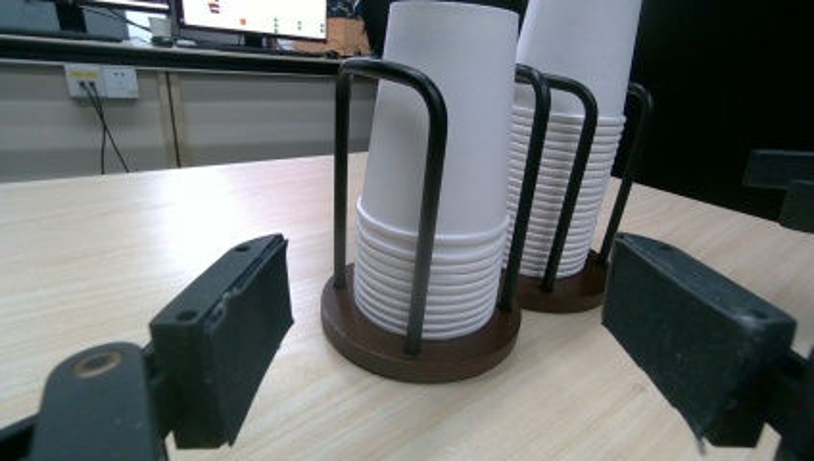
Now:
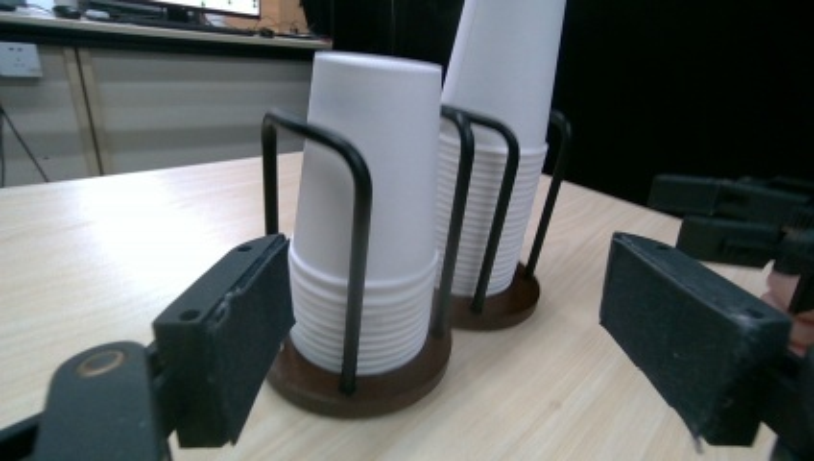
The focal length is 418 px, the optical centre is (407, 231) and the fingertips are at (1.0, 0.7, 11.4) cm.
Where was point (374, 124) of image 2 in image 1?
[450, 64]
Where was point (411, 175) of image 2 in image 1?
[486, 123]
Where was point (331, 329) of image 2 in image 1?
[397, 287]
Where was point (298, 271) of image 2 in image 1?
[367, 227]
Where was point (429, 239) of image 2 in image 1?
[502, 195]
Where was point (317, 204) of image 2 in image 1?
[389, 154]
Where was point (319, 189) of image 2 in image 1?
[392, 138]
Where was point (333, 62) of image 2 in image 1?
[409, 4]
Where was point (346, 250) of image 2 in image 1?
[417, 199]
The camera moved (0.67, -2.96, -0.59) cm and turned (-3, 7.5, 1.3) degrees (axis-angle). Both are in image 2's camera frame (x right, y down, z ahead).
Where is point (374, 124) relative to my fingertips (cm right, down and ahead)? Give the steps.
Match in image 1: (450, 64)
Lens distortion: small
Corrected for the turn = (450, 64) rotated by (3, -7.5, -1.3) degrees = (391, 38)
Disparity in y = 38 - 124 = -86 px
Pixels from centre = 38 - 231 = -193 px
Depth = (focal length * move down - pixels from centre * move ahead) / disparity = (418 * (-2.96) - (-193) * (-0.59)) / (-86) = (-1237.28 - 113.87) / (-86) = -1351.15 / (-86) = 15.7 cm
Right of the camera = (x - centre x) * depth / focal length = (374 - 407) * 15.7 / 418 = -1.2 cm
Down from the camera = (y - centre y) * depth / focal length = (124 - 231) * 15.7 / 418 = -4.0 cm
From the fingertips = (right, down, depth) - fingertips = (-1.2, -4.0, 15.7) - (1.0, 0.7, 11.4) = (-2.2, -4.7, 4.3) cm
Between the fingers? no
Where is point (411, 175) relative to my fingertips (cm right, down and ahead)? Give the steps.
Match in image 1: (486, 123)
Lens distortion: small
Corrected for the turn = (486, 123) rotated by (3, -7.5, -1.3) degrees = (428, 100)
Disparity in y = 100 - 175 = -75 px
Pixels from centre = 100 - 231 = -131 px
Depth = (focal length * move down - pixels from centre * move ahead) / disparity = (418 * (-2.96) - (-131) * (-0.59)) / (-75) = (-1237.28 - 77.29) / (-75) = -1314.57 / (-75) = 17.5 cm
Right of the camera = (x - centre x) * depth / focal length = (411 - 407) * 17.5 / 418 = 0.2 cm
Down from the camera = (y - centre y) * depth / focal length = (175 - 231) * 17.5 / 418 = -2.3 cm
From the fingertips = (right, down, depth) - fingertips = (0.2, -2.3, 17.5) - (1.0, 0.7, 11.4) = (-0.8, -3.0, 6.1) cm
Between the fingers? no
